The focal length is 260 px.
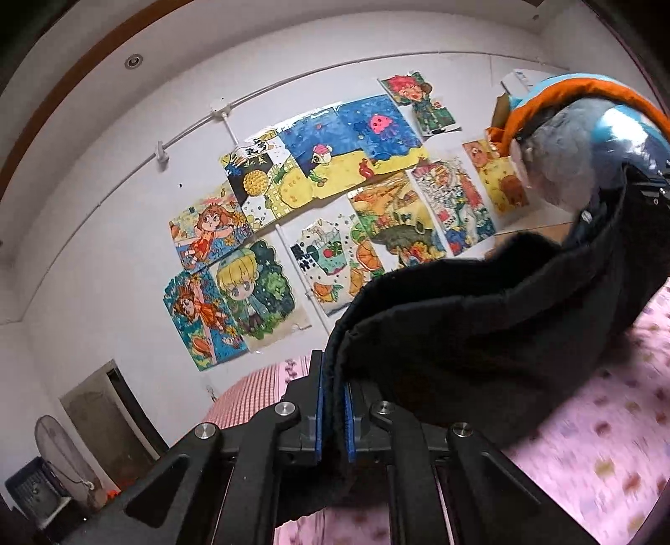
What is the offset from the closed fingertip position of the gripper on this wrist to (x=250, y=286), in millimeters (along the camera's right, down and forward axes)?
(-295, -53, 785)

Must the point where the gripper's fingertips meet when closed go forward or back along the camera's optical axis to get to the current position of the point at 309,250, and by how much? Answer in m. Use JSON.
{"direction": "forward", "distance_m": 0.786}

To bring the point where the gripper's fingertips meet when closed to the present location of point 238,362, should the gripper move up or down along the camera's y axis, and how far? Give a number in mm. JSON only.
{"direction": "down", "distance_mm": 241}

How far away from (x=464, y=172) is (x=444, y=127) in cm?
22.7

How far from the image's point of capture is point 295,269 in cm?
91.9

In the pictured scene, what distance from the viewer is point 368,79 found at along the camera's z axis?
2.864 feet

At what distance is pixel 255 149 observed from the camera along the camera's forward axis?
2.867 ft

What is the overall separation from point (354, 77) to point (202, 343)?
1325mm

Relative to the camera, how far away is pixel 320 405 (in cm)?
8.0

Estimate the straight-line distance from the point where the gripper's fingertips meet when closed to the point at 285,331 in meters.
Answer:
0.828

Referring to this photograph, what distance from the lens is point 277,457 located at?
0.059m

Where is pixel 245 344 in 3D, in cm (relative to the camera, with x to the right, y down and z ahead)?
(-32.5, 20.1, 93.1)

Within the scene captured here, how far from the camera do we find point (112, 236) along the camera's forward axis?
872 millimetres

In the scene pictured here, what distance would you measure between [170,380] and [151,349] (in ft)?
0.536

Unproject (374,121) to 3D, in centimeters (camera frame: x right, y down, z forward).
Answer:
(18.0, -70.2, 88.7)

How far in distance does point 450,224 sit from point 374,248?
34.2 centimetres

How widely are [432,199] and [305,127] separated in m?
0.582

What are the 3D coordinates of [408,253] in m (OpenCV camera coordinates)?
(0.291, -0.144, 0.934)

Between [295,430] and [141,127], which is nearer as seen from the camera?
[295,430]

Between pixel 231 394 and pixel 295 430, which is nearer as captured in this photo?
pixel 295 430

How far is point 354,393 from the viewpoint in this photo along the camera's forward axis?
3.41 inches

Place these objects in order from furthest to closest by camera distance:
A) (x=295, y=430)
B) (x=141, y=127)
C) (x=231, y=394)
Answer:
(x=141, y=127) > (x=231, y=394) > (x=295, y=430)

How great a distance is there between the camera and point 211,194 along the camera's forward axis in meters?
0.884

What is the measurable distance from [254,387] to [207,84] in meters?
1.326

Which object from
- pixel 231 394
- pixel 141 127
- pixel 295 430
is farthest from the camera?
pixel 141 127

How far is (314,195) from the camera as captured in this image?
0.890 metres

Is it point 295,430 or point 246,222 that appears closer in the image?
point 295,430
